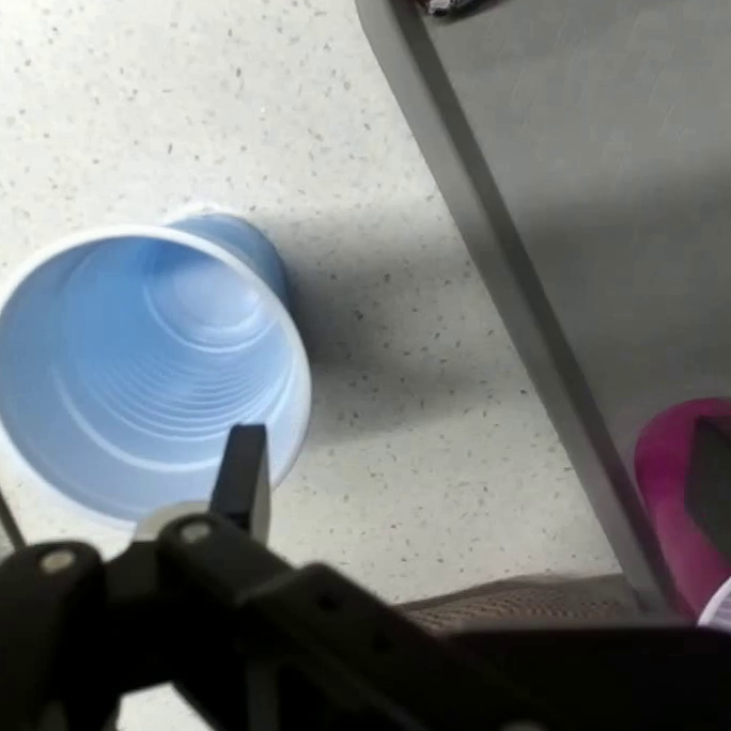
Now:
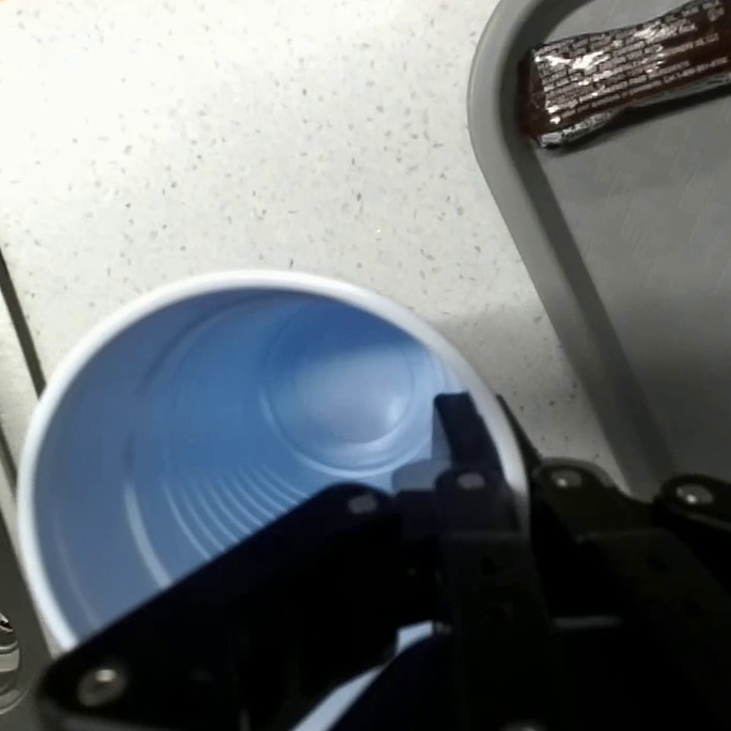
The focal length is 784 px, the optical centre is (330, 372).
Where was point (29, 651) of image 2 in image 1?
out of view
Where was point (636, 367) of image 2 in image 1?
[526, 242]
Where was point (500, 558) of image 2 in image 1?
on the gripper
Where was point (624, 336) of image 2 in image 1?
[514, 211]
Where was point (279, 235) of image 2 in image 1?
[154, 118]
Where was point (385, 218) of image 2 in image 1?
[268, 95]
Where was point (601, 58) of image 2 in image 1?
out of view
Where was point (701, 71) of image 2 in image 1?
out of view
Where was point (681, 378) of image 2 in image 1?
[568, 251]
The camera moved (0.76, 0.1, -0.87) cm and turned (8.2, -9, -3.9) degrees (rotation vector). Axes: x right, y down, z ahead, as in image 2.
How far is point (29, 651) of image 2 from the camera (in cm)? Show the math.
Match in image 1: out of view, so can't triangulate
Depth by eye ≈ 41.5 cm
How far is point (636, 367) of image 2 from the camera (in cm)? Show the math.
Match in image 1: (526, 242)
Lens distortion: small
Without the rotation = (526, 242) rotated by (-8.2, 9, 3.9) degrees = (665, 370)
Parallax in x = 665 - 636 = 29 px
Pixels from centre = 665 - 330 = 335 px
Depth = (focal length * move right - pixels from centre * move ahead) / parallax = (784 * 0.76 - 335 * (-0.87)) / 29 = (595.84 - (-291.45)) / 29 = 887.29 / 29 = 30.6 cm
